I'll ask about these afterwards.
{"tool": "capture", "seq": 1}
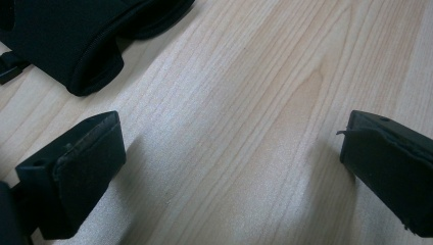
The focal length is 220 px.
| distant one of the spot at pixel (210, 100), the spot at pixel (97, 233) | the spot at pixel (210, 100) |
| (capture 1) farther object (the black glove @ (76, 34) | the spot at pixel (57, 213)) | the black glove @ (76, 34) |
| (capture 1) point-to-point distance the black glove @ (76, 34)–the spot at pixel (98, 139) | 57 mm |
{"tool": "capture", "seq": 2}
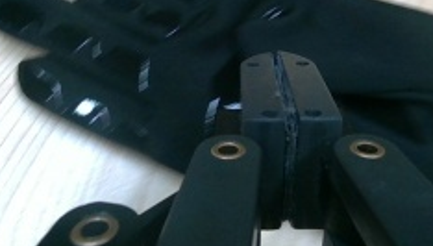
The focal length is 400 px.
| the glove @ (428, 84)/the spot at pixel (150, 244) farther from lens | the glove @ (428, 84) |
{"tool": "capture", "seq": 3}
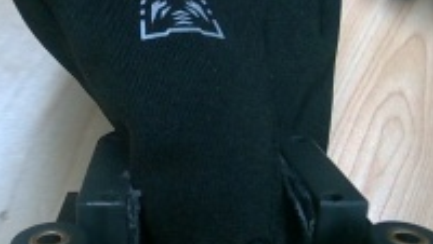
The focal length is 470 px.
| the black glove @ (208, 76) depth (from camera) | 94 mm |
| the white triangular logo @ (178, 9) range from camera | 100 mm |
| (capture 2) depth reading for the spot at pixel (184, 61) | 152 mm |
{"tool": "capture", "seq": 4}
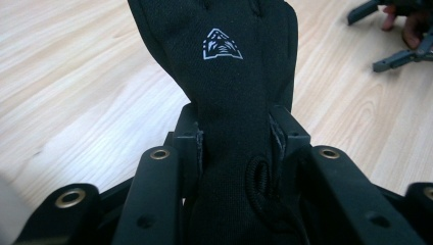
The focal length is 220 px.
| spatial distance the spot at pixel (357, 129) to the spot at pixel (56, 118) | 334 mm |
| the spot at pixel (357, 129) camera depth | 266 mm |
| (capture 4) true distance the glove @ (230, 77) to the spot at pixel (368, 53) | 331 mm |
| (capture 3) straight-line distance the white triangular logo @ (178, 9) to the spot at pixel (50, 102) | 93 mm |
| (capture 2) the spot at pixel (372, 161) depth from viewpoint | 70 mm |
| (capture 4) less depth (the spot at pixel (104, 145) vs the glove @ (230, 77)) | the glove @ (230, 77) |
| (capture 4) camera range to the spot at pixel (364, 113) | 278 mm |
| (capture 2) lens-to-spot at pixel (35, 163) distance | 144 mm |
